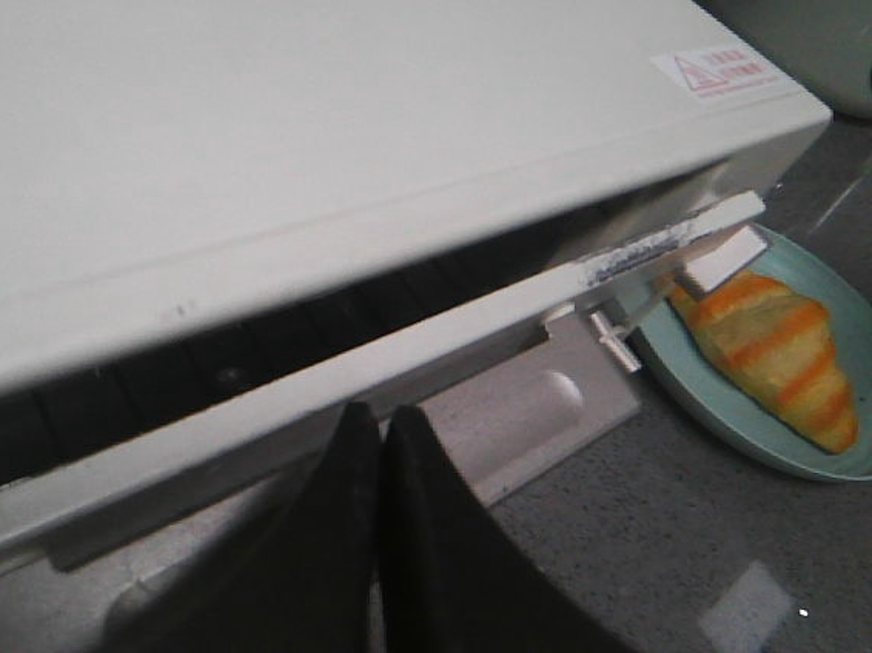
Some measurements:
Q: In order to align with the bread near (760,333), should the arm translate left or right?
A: Right.
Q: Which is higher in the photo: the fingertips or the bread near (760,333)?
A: The bread near (760,333).
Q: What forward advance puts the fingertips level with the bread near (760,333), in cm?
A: 27.2 centimetres.
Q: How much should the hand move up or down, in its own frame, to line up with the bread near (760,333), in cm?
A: Down: 11.4 centimetres.
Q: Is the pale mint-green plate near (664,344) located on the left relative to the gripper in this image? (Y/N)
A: N.
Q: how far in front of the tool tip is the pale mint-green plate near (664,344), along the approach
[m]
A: 0.265 metres.
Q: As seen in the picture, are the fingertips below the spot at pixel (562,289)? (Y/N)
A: Y.
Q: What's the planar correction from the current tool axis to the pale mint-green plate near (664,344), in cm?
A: Right: 15.6 centimetres; down: 11.7 centimetres.
